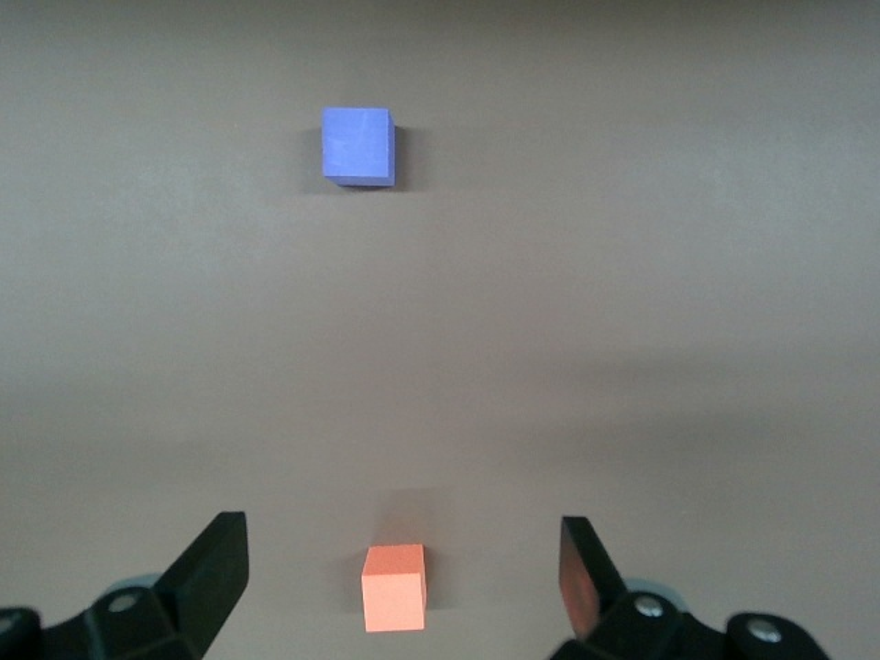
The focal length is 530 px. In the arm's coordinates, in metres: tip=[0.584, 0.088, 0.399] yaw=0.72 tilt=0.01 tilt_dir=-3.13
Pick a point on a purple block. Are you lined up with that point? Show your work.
Purple block: at (359, 146)
Where the gripper would land: (432, 347)
Gap right in the picture: about -0.061 m
Gap up in the picture: about 0.192 m
Picture right, in the arm's axes = (cos(yaw), sin(yaw)) = (cos(0.72), sin(0.72)) = (0.752, 0.659)
Picture up, in the arm's axes = (-sin(yaw), cos(yaw)) = (-0.659, 0.752)
Move = gap right * picture right + gap up * picture up = -0.061 * (0.752, 0.659) + 0.192 * (-0.659, 0.752) = (-0.172, 0.104) m
New position = tip + move = (0.584, 0.088) + (-0.172, 0.104) = (0.412, 0.192) m
Distance to move = sqrt((-0.172)^2 + 0.104^2) = 0.201 m
Lined up (within 0.02 m)? 0.201 >= 0.02, so no
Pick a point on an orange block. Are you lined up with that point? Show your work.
Orange block: at (395, 587)
Where the gripper would land: (432, 347)
Gap right in the picture: about -0.041 m
Gap up in the picture: about -0.241 m
Picture right, in the arm's axes = (cos(yaw), sin(yaw)) = (cos(0.72), sin(0.72)) = (0.752, 0.659)
Picture up, in the arm's axes = (-sin(yaw), cos(yaw)) = (-0.659, 0.752)
Move = gap right * picture right + gap up * picture up = -0.041 * (0.752, 0.659) + (-0.241) * (-0.659, 0.752) = (0.128, -0.208) m
New position = tip + move = (0.584, 0.088) + (0.128, -0.208) = (0.712, -0.120) m
Distance to move = sqrt(0.128^2 + (-0.208)^2) = 0.244 m
Lined up (within 0.02 m)? 0.244 >= 0.02, so no
